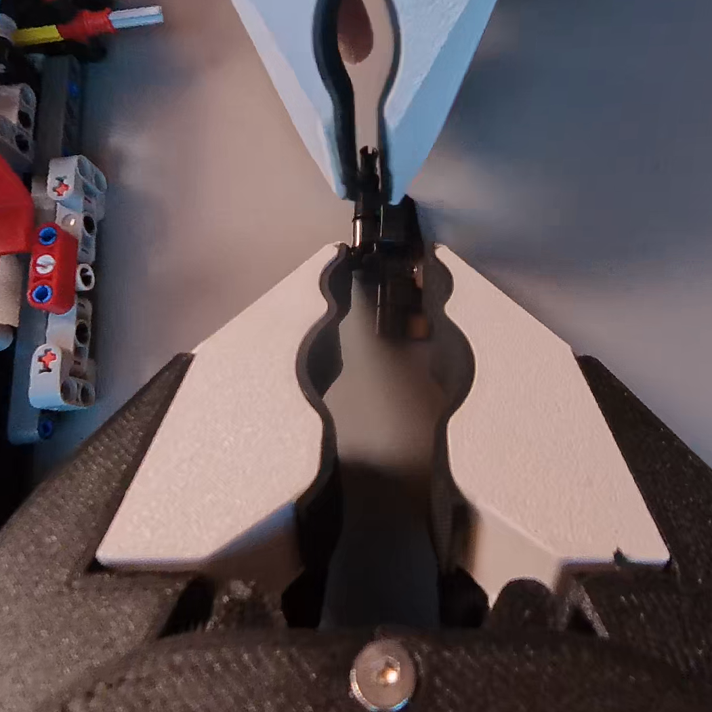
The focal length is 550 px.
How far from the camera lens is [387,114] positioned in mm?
112

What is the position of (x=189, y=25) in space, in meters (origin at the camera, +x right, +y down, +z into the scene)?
(-0.056, -0.114, 0.179)

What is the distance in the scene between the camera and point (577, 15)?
0.532 feet

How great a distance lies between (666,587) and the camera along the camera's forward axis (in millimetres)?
63

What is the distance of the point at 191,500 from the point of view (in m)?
0.074

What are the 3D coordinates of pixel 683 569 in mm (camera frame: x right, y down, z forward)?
(38, 24, 64)

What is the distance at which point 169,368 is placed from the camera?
9.5 centimetres

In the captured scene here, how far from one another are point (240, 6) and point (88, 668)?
0.373 ft

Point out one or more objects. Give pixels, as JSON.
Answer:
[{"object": "pin", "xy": [366, 176]}]

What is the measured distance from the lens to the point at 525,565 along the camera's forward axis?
0.067m

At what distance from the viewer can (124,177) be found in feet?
0.558

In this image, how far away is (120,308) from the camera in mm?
162
